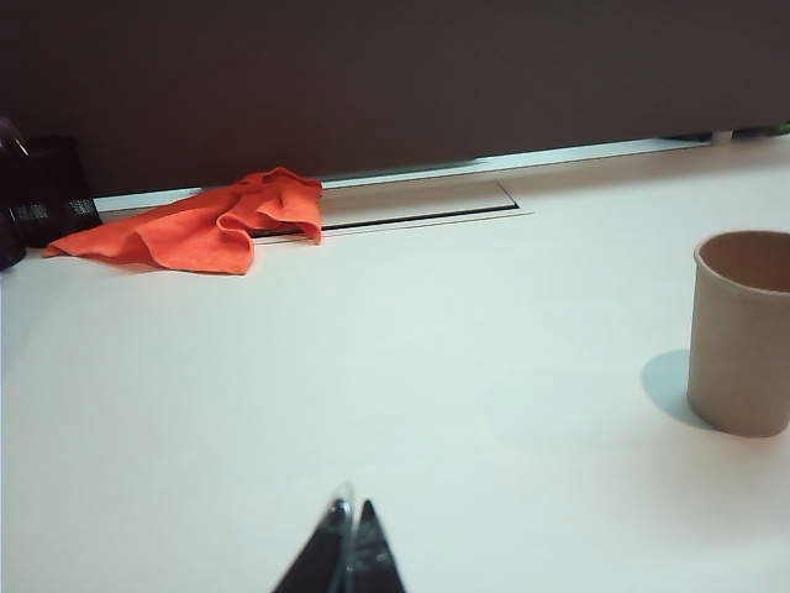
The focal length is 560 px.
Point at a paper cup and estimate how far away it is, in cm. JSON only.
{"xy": [740, 334], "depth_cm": 27.4}
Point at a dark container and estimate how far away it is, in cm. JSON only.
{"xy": [49, 187], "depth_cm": 58.7}
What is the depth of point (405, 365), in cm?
38.0
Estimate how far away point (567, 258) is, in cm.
49.8
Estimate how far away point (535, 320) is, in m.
0.416
